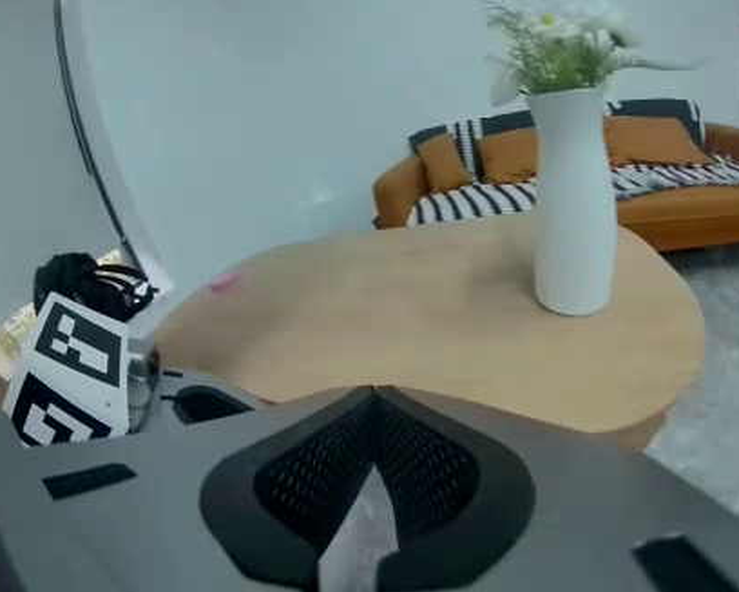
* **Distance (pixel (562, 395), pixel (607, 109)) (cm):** 143
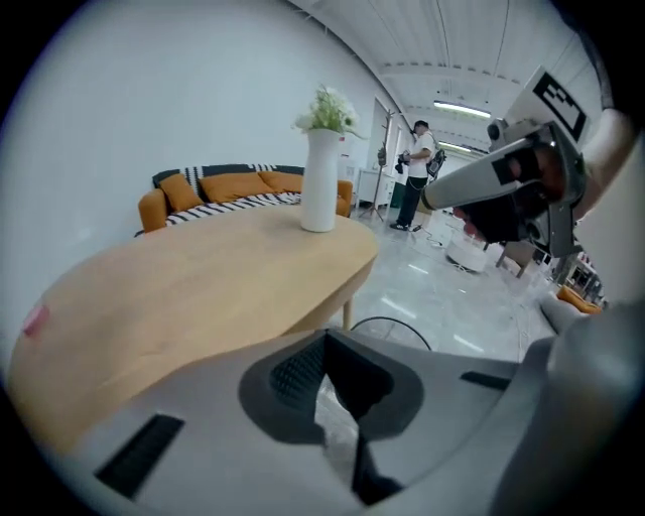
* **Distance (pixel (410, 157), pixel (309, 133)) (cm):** 186
